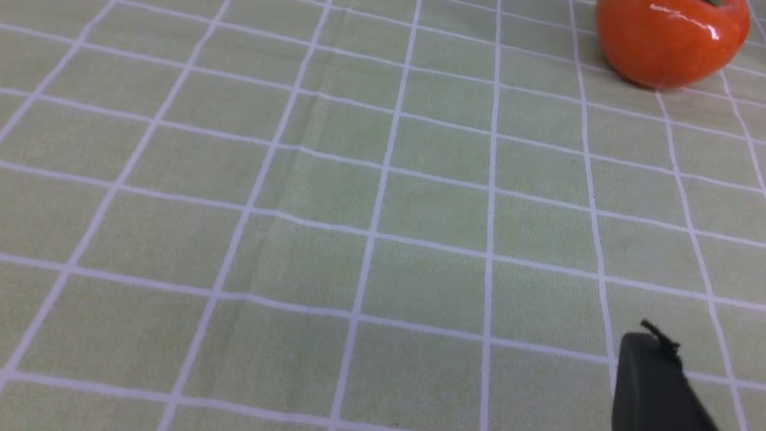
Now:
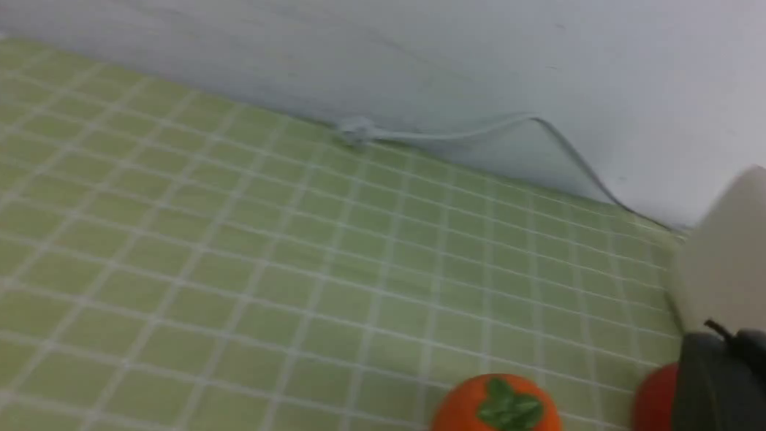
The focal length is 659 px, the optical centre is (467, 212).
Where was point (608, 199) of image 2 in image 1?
out of view
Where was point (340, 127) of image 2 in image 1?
out of view
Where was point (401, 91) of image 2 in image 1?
out of view
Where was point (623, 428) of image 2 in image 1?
out of view
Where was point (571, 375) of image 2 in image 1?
hidden
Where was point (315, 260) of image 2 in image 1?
out of view
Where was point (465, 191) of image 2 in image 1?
out of view
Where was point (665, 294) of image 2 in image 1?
out of view
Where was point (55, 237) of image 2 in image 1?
out of view
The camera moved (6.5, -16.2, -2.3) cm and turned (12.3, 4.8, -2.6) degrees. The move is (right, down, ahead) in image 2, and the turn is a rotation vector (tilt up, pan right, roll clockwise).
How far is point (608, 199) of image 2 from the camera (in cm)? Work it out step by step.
In image 1: out of view, so can't triangulate
Depth ≈ 80.0 cm
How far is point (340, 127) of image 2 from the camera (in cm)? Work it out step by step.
In image 1: out of view, so can't triangulate
Depth ≈ 71.8 cm
